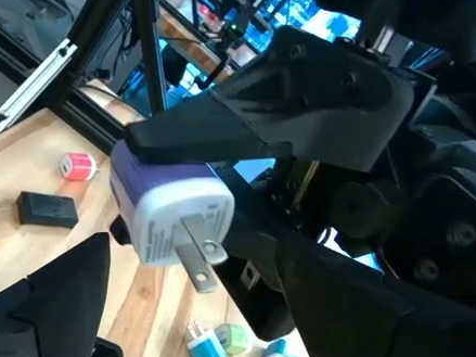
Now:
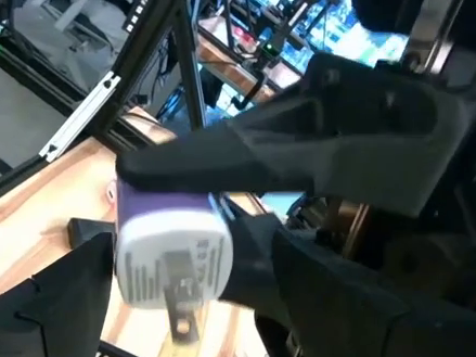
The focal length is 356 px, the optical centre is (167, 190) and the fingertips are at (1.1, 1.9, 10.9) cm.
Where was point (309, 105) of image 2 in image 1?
[277, 76]
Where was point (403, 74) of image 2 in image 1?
[358, 53]
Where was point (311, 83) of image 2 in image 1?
[278, 54]
